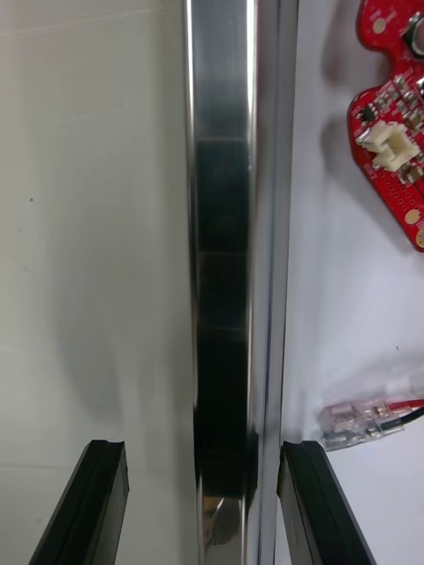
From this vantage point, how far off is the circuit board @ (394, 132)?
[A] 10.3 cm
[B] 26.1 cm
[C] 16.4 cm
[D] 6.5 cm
D

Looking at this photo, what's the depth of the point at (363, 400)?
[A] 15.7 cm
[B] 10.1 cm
B

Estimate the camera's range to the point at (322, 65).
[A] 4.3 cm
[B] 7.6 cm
B

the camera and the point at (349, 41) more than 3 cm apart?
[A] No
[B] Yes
B

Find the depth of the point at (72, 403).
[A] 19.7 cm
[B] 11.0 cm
B

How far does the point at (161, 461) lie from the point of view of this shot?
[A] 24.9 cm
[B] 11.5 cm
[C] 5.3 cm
B

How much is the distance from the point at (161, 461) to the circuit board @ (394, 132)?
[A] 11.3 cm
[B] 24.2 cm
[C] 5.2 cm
A

